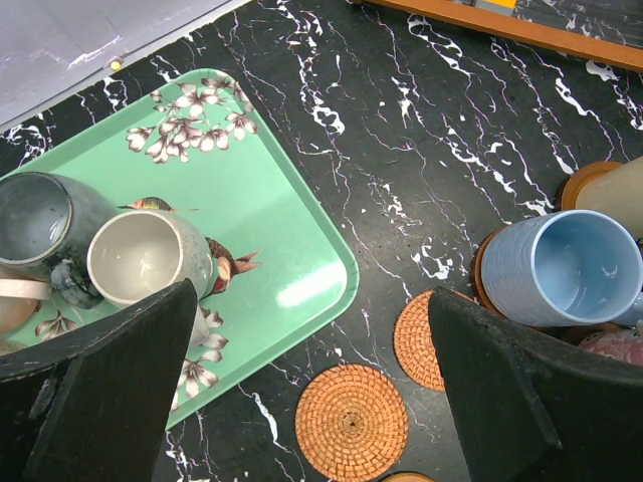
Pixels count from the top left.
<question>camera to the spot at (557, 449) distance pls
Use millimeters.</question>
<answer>roughly 70 millimeters</answer>
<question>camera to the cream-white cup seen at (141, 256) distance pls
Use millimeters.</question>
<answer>roughly 392 millimeters</answer>
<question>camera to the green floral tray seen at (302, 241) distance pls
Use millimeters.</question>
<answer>roughly 406 millimeters</answer>
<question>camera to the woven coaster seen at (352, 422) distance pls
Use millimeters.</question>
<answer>roughly 372 millimeters</answer>
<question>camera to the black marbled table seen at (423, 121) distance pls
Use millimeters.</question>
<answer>roughly 435 millimeters</answer>
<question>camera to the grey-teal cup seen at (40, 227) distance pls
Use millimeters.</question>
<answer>roughly 388 millimeters</answer>
